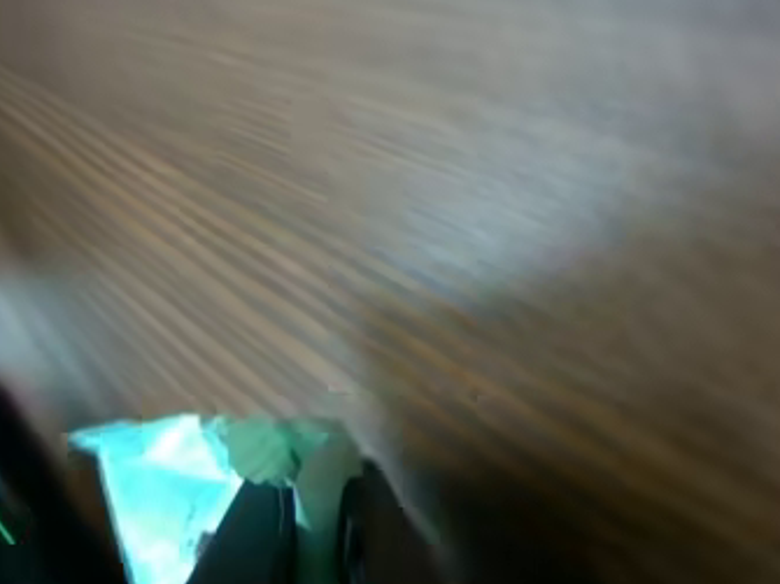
The thin packet located at <178, 485> sideways from the fingers: how far? Use a full sentence. With respect to the gripper tips, the lateral displacement of the thin packet located at <178, 485> is 21 millimeters left.
